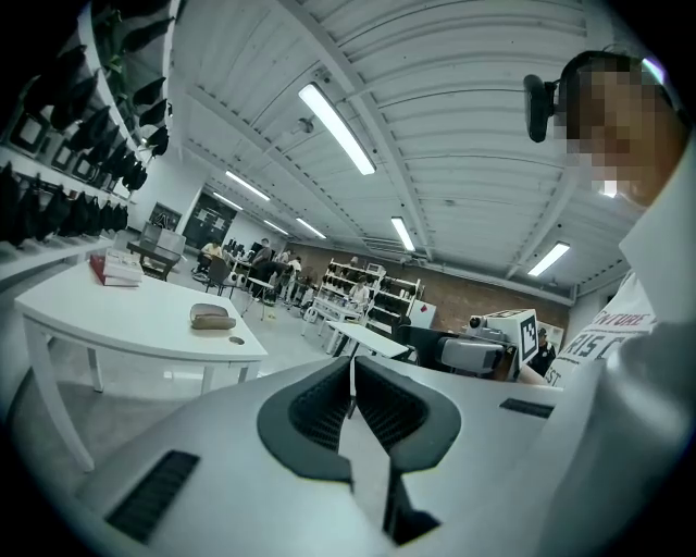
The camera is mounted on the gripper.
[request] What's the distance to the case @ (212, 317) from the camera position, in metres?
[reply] 0.487 metres.
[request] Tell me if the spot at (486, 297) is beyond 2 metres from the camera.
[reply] Yes.
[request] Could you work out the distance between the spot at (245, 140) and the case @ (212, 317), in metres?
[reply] 3.433 metres.
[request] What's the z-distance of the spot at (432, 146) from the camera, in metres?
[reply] 1.440 metres.
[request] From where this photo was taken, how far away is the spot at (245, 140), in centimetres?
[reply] 219.0 centimetres.
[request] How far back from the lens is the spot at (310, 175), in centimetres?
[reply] 290.1 centimetres.
